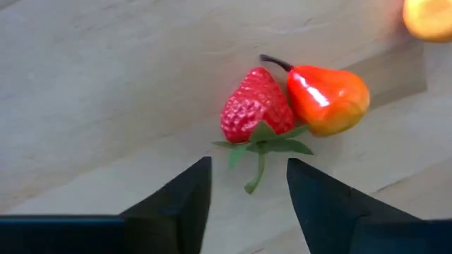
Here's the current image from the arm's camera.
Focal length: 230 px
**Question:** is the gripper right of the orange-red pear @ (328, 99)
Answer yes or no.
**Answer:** no

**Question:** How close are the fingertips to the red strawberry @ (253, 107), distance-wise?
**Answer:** 1.4 in

